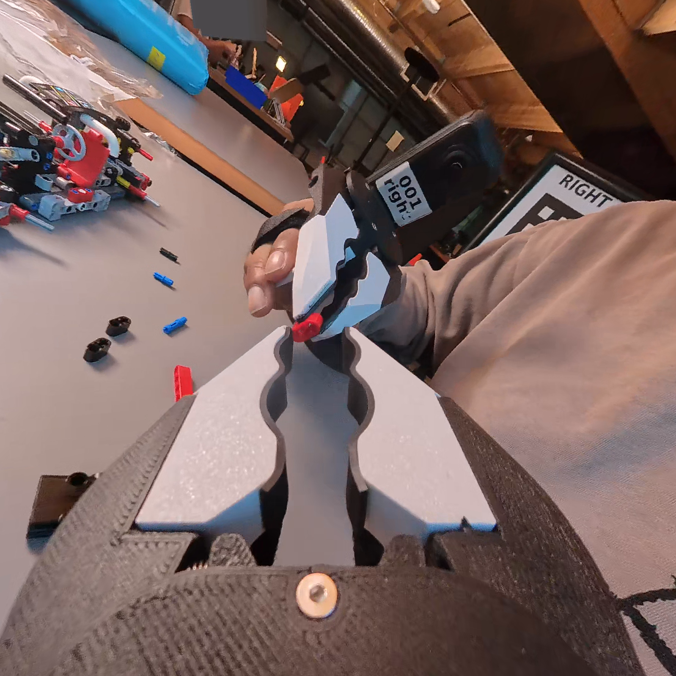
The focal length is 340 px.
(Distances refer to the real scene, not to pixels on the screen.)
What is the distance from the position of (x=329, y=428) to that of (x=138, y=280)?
19.3 cm

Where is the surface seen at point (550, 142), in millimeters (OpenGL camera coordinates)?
(3095, 2814, -5419)

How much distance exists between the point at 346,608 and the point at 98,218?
355mm

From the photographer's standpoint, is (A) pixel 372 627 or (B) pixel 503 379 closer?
(A) pixel 372 627

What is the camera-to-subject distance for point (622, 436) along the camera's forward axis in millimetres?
206

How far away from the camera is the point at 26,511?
0.116 metres

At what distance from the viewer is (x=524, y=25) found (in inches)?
140.09

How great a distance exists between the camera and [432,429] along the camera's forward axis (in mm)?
85

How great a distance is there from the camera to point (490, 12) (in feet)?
11.780

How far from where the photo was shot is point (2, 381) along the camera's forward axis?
0.478 feet

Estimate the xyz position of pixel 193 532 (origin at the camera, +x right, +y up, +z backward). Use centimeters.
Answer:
(-2.7, -3.6, -5.9)

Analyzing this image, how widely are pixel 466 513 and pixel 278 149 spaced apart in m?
1.483

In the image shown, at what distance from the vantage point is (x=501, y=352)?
0.308 metres

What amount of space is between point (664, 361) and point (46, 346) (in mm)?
354

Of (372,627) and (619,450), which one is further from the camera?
(619,450)

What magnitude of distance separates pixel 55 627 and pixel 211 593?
2.3 cm

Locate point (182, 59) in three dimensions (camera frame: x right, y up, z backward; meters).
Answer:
(-0.387, 0.681, -0.876)

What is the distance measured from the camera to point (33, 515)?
0.365 feet

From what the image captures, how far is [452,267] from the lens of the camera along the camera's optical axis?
42.0 cm

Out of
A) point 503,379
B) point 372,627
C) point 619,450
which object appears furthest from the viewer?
point 503,379

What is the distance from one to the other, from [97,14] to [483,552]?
1180mm

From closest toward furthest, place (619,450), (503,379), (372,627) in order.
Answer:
(372,627) < (619,450) < (503,379)
